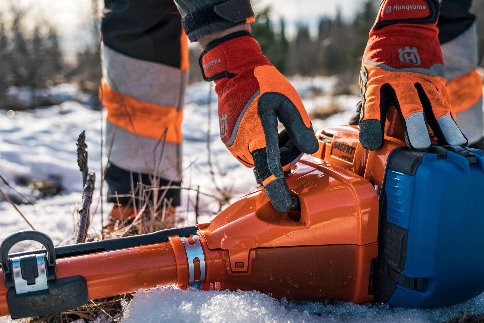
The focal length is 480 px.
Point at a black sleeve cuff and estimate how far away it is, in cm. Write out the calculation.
Location: (217, 17)
Edge pixels: (183, 29), (251, 5)
Size in the image = √((251 − 183)² + (29 − 5)²) = 72 px
True size ≈ 9.4 cm
Depth = focal length × true size / size in the image = 480 × 9.4 / 72 = 62.7 cm
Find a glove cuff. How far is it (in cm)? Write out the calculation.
Location: (230, 56)
Edge pixels: (199, 66), (259, 47)
Size in the image = √((259 − 199)² + (66 − 47)²) = 63 px
True size ≈ 8.3 cm
Depth = focal length × true size / size in the image = 480 × 8.3 / 63 = 63.2 cm
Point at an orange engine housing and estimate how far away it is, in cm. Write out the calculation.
Location: (317, 227)
Edge pixels: (207, 288), (404, 144)
Size in the image = √((404 − 207)² + (288 − 144)²) = 244 px
True size ≈ 28.9 cm
Depth = focal length × true size / size in the image = 480 × 28.9 / 244 = 56.9 cm
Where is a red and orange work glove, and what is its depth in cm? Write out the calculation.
Location: (257, 111)
Edge pixels: (225, 36), (290, 207)
Size in the image = √((290 − 225)² + (207 − 36)²) = 183 px
True size ≈ 22.9 cm
Depth = focal length × true size / size in the image = 480 × 22.9 / 183 = 60.1 cm
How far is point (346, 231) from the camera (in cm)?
55.9
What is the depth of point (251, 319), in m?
0.496
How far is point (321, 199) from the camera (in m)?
0.562
